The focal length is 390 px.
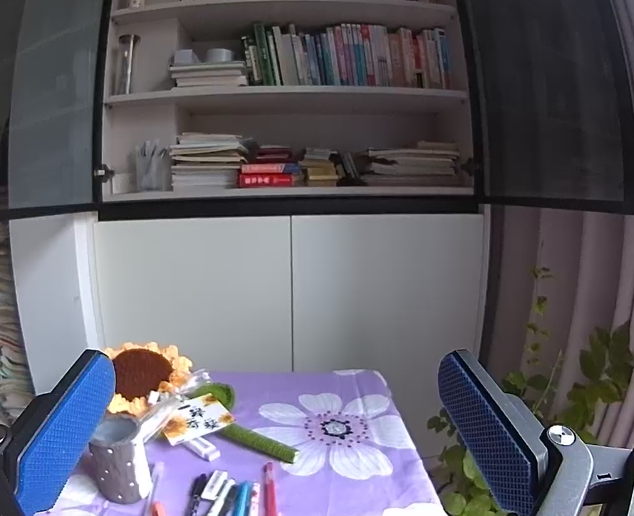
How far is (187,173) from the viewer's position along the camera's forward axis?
0.956m

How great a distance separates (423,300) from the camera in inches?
39.66

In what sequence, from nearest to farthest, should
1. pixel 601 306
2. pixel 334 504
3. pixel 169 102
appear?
pixel 334 504 < pixel 601 306 < pixel 169 102

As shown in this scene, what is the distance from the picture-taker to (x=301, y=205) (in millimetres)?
956

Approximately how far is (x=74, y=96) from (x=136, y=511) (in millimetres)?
893

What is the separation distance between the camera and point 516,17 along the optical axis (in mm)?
707

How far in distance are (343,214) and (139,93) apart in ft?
2.163

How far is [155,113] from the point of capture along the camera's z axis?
0.947 meters

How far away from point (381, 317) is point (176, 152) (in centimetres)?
69.1

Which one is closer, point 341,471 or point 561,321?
point 341,471

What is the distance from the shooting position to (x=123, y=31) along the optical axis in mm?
882

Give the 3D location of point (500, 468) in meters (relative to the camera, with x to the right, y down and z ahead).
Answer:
(0.046, 0.052, 0.078)

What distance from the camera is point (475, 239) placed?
0.993 metres

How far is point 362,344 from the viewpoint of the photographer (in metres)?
1.011

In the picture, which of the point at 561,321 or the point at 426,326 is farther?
the point at 426,326

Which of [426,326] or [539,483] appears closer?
[539,483]

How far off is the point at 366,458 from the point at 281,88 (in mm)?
854

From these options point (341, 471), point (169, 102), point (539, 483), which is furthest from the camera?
point (169, 102)

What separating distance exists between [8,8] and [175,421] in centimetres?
82.5

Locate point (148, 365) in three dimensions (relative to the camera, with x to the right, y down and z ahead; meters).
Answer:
(-0.291, 0.191, 0.613)

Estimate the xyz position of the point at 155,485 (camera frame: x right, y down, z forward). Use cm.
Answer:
(-20.2, 30.1, 40.9)

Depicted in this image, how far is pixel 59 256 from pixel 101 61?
0.545 metres

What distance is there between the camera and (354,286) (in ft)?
3.222
